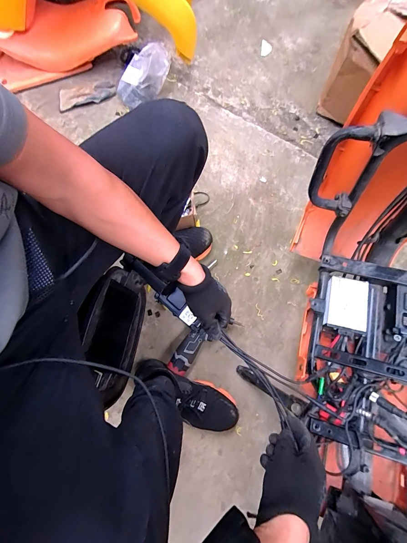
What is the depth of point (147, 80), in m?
0.84
